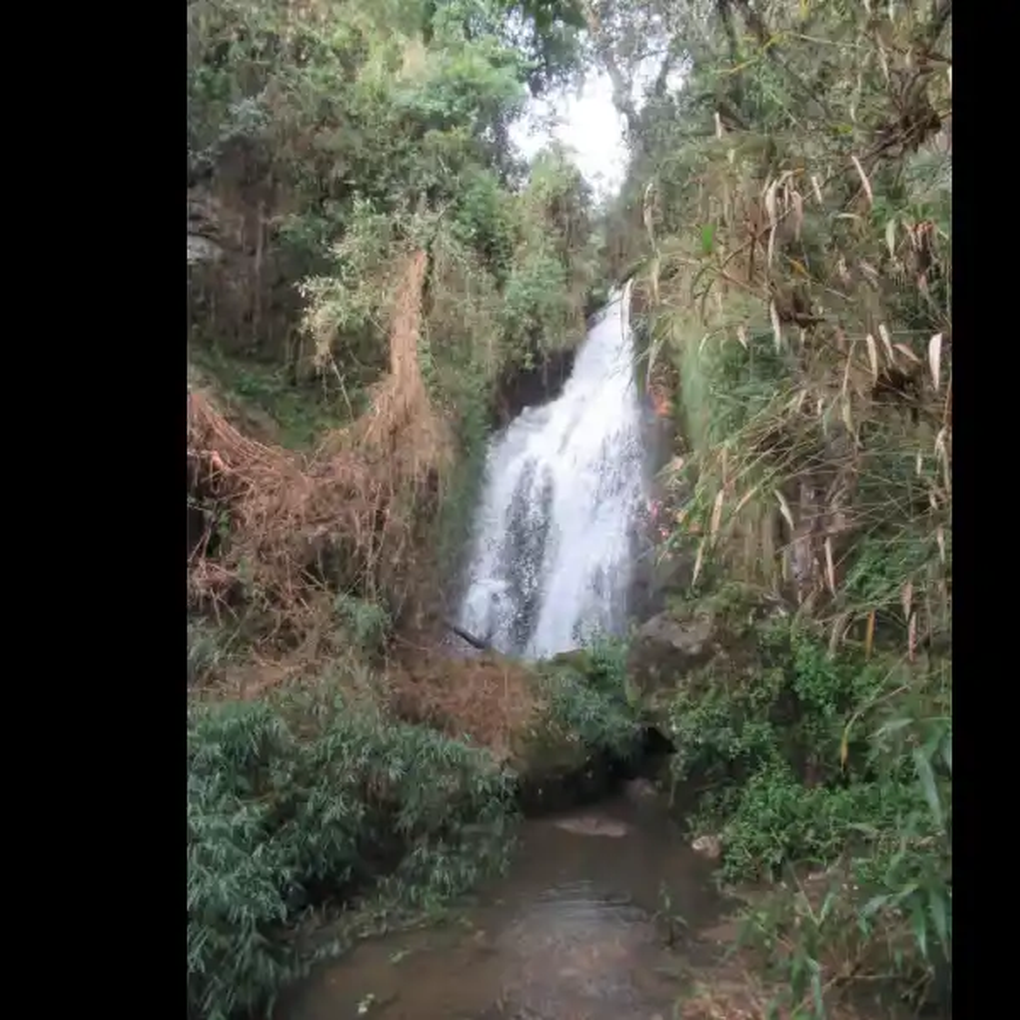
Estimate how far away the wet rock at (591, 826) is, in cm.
461.3
